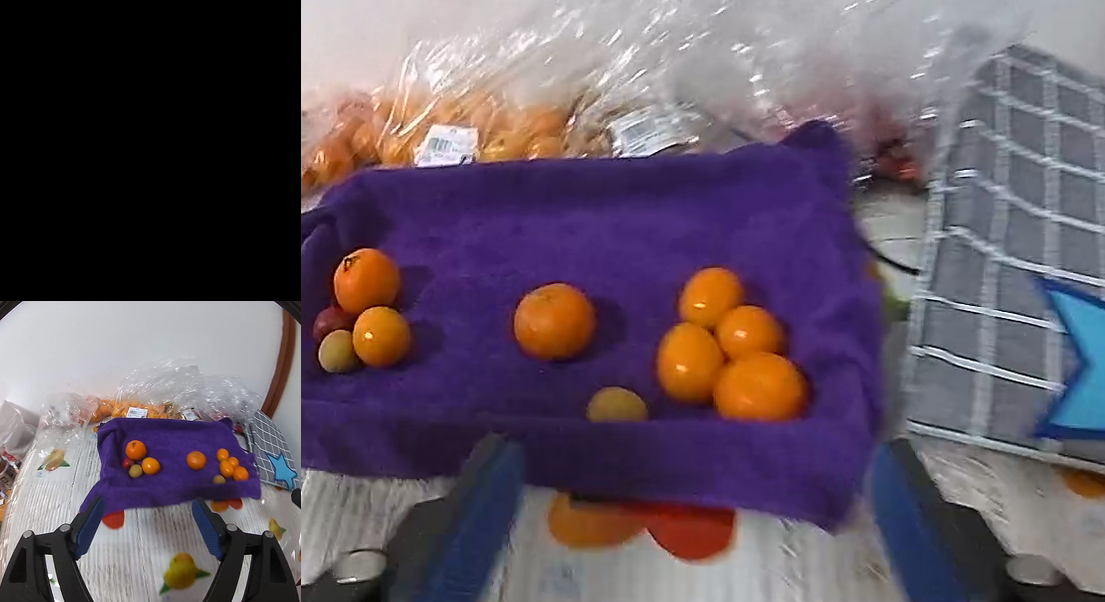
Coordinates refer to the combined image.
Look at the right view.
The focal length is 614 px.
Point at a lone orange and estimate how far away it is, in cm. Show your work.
Pixel: (554, 321)
Endpoints: (513, 322), (596, 322)
Apparent size = 596 − 513 = 83 px
Actual size ≈ 4.3 cm
Depth = focal length × actual size ÷ apparent size = 614 × 4.3 ÷ 83 = 31.8 cm
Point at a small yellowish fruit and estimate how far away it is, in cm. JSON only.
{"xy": [616, 404], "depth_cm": 27.3}
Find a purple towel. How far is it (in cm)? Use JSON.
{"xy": [582, 229], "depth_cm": 39.7}
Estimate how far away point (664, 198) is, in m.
0.404
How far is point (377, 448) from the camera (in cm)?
25.8
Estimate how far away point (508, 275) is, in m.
0.362
